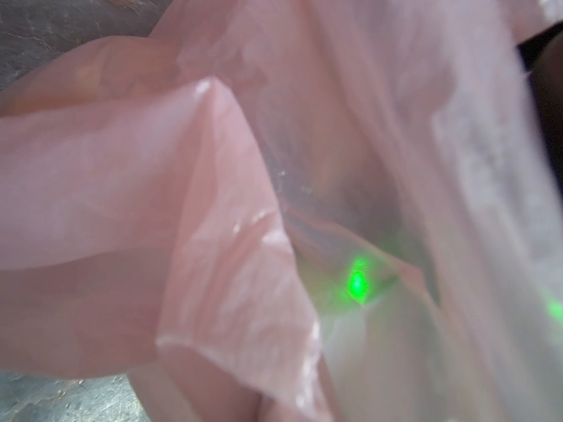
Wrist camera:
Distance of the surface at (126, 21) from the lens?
0.196 metres.
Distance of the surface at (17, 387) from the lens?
0.133 metres.
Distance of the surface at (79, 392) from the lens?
0.150 metres.
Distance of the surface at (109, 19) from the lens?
0.188 metres.
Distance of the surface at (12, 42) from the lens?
0.150 metres.
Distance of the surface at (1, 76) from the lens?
0.144 metres.
